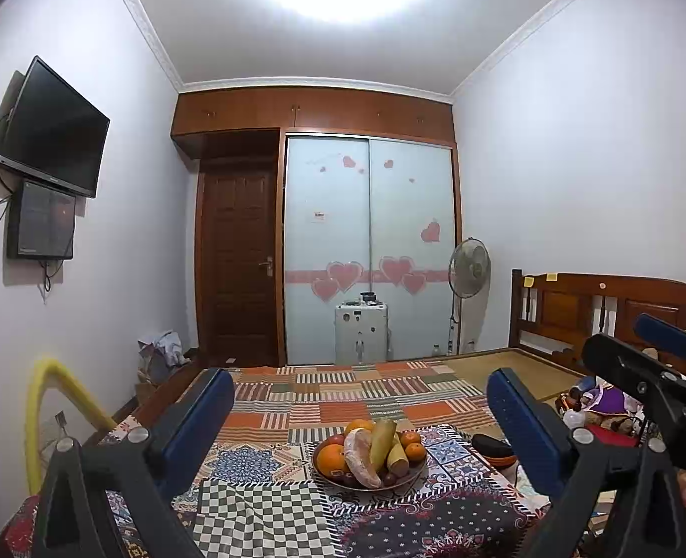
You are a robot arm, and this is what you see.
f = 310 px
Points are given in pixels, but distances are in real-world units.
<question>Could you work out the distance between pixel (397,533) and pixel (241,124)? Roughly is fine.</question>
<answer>9 ft</answer>
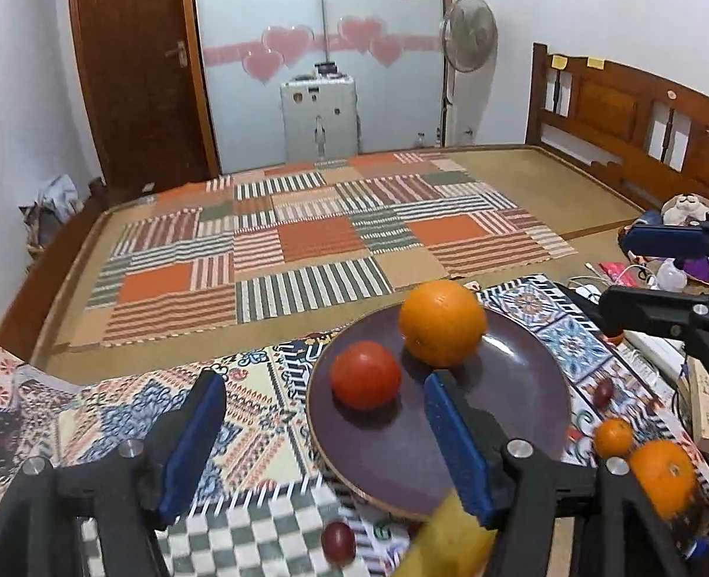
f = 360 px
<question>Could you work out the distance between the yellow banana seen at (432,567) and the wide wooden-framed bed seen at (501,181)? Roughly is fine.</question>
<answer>4 ft</answer>
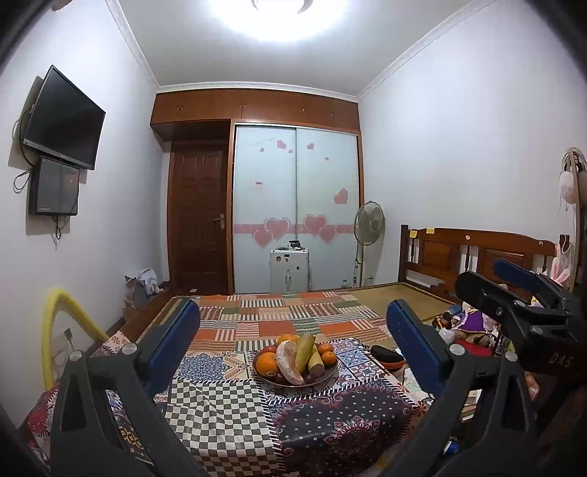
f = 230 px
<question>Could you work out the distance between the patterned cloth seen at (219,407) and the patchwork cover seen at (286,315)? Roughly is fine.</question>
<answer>3 ft</answer>
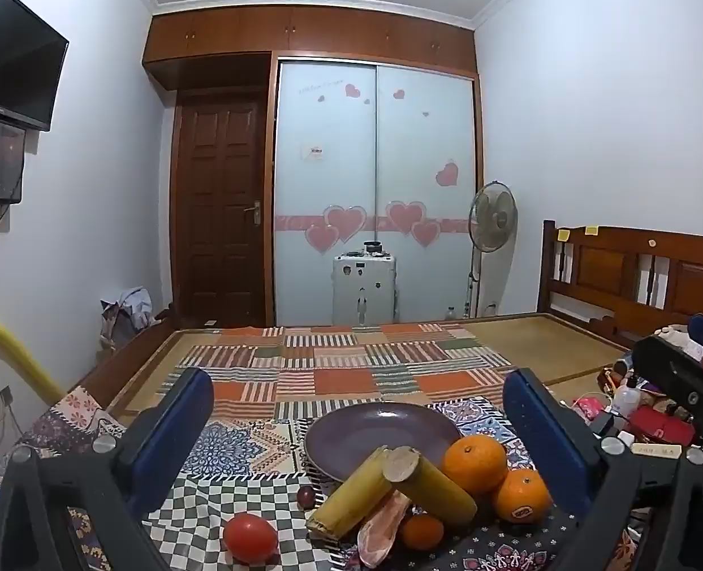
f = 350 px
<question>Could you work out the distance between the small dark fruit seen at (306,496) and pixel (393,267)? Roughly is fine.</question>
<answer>6 ft</answer>
